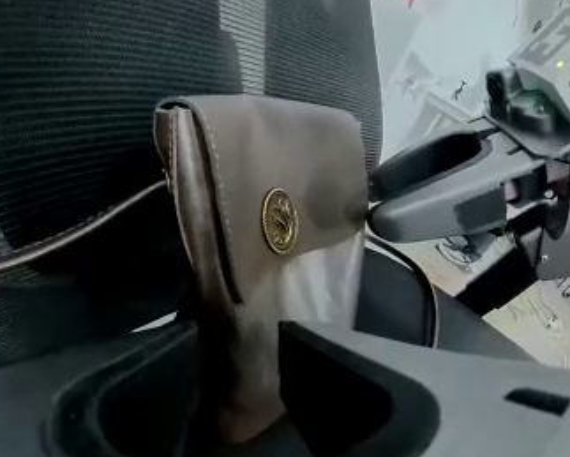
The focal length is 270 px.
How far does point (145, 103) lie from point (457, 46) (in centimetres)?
204.8

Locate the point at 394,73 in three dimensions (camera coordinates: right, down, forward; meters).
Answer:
(0.301, -0.396, 0.623)

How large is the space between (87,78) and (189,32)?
2.69 inches

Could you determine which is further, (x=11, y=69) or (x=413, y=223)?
(x=413, y=223)

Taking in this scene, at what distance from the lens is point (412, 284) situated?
0.332 metres

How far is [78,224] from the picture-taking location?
10.3 centimetres

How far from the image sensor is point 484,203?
0.136m

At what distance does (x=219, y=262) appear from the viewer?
10.3 centimetres

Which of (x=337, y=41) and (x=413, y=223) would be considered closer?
(x=413, y=223)

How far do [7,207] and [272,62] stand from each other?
0.195 m

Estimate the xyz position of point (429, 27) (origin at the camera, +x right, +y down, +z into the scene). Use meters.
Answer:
(0.410, -0.516, 0.569)

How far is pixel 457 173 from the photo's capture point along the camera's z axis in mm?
137

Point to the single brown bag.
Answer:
(276, 191)

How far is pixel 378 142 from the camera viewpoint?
1.073 feet

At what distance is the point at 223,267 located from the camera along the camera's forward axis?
10.4 cm

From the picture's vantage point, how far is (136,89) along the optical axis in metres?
0.108

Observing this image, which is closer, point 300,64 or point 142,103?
point 142,103

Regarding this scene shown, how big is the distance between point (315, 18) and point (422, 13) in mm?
699
